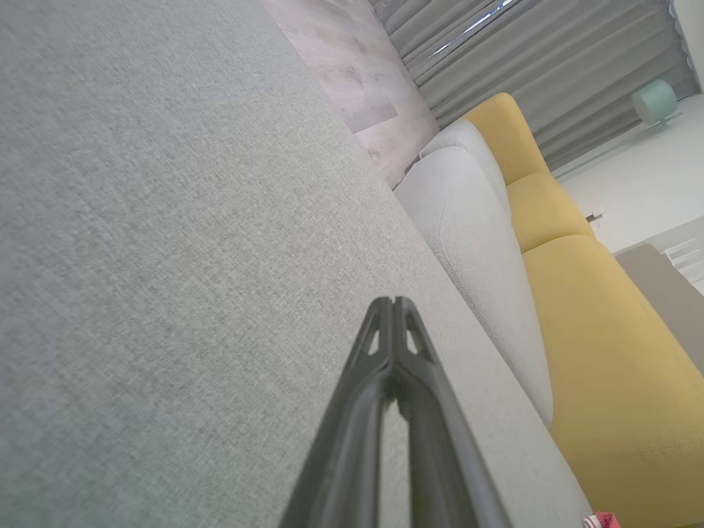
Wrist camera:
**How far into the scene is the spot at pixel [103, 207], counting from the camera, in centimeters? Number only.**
14.5

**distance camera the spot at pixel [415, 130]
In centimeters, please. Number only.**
243.7

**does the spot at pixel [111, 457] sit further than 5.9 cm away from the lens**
Yes

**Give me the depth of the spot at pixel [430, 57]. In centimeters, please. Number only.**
323.4

